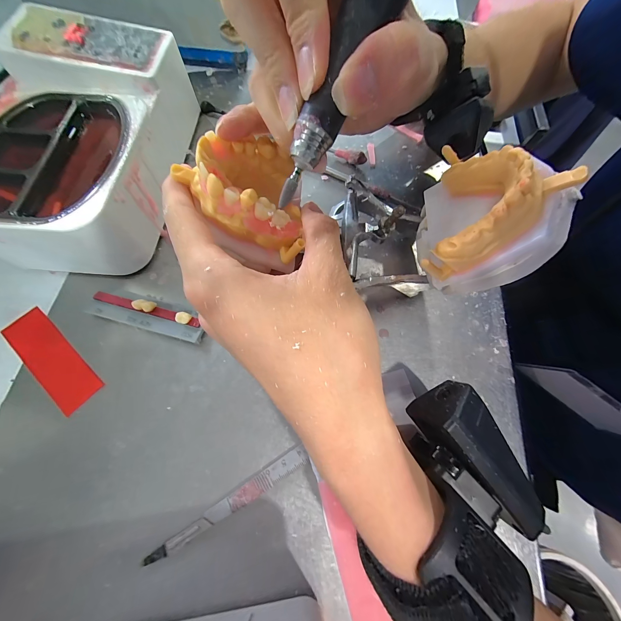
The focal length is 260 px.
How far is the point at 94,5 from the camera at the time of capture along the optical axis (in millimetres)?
255

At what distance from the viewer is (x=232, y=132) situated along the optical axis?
0.123 m

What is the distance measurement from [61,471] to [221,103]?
0.326 m

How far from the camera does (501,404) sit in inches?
6.75

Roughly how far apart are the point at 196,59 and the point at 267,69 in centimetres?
26.5

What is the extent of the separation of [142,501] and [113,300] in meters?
0.126

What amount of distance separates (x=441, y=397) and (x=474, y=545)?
6.1 centimetres

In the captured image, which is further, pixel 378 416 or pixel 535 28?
pixel 535 28

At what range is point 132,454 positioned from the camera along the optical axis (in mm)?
154

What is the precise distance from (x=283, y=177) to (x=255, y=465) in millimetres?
165

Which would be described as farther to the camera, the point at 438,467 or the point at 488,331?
the point at 488,331

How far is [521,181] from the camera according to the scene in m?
0.115

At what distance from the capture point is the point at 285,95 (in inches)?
4.38

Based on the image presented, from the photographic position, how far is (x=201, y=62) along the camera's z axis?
286mm

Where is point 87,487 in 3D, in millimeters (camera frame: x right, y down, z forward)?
(-126, 100, 148)

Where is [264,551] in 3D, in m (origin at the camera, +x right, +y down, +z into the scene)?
(-0.024, 0.126, 0.137)

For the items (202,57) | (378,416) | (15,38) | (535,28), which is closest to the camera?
(378,416)

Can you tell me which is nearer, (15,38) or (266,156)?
(266,156)

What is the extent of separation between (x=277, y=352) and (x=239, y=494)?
0.098 metres

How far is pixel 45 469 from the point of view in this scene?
15.1 cm

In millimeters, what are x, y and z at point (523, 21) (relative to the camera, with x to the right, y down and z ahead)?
(183, -249, 226)

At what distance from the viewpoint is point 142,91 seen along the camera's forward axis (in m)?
0.193

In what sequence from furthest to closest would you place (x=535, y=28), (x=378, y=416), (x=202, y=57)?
1. (x=202, y=57)
2. (x=535, y=28)
3. (x=378, y=416)
